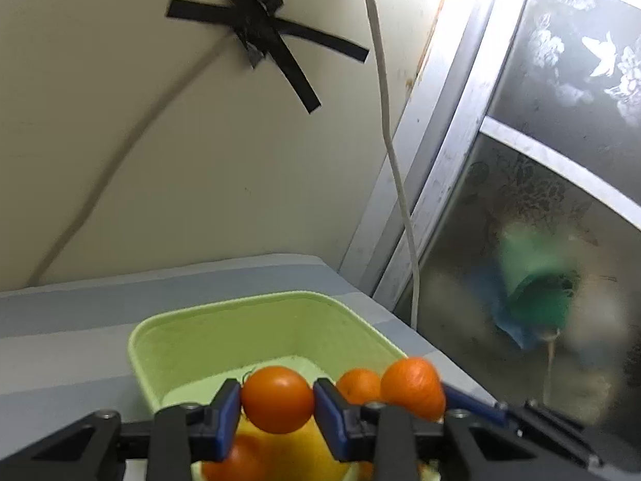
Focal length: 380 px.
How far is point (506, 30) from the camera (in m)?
0.350
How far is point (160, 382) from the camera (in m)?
0.235
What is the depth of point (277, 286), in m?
0.418
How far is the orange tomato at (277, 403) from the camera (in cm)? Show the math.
Physical size ≈ 2.7 cm
Edges: (277, 366), (277, 433)
Size in pixels = 433 − 366 = 67 px
Depth = focal length × physical size / size in pixels = 380 × 2.7 / 67 = 15.3 cm
